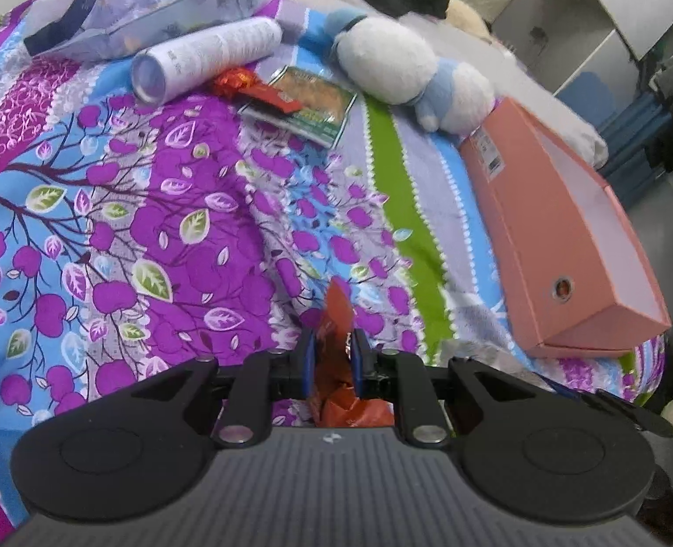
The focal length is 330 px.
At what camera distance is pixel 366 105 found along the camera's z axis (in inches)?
14.74

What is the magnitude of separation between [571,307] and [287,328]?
24.3 centimetres

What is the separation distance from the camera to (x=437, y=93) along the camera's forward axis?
0.373m

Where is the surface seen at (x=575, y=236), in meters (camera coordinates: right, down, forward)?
(0.222, -0.032, 0.245)

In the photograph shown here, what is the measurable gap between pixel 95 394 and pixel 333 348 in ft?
0.428

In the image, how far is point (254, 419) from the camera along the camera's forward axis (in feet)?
0.216

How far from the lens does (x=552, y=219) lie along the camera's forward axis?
0.273m

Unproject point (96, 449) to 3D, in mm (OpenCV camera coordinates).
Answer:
(-48, 36, 46)

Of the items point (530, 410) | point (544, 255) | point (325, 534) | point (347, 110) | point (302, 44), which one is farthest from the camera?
point (302, 44)

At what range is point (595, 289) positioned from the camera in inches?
8.53

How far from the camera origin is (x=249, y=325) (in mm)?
191

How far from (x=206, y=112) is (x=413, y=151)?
243mm

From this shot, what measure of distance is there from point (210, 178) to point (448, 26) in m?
0.937

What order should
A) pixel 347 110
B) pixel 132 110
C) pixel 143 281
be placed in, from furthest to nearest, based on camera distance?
pixel 347 110
pixel 132 110
pixel 143 281

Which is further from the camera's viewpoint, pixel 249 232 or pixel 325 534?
pixel 249 232

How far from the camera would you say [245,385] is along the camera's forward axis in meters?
0.081

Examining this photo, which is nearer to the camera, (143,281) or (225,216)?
(143,281)

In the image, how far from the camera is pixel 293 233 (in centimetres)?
23.9

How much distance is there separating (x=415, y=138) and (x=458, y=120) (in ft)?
0.231

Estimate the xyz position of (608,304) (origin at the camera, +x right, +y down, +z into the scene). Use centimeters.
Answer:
(22.5, 2.8, 20.1)

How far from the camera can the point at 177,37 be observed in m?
0.243

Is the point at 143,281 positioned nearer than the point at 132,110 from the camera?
Yes

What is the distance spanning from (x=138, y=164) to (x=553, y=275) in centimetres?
36.2
